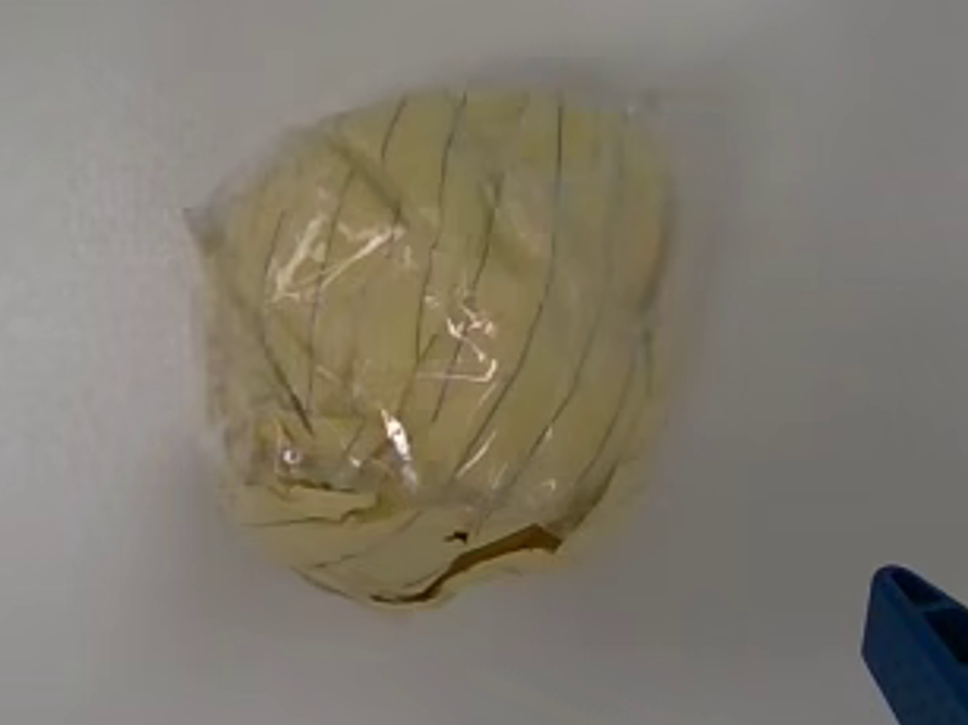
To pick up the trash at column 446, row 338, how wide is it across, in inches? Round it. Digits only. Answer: 2
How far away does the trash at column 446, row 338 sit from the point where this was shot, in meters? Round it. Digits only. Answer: 0.14
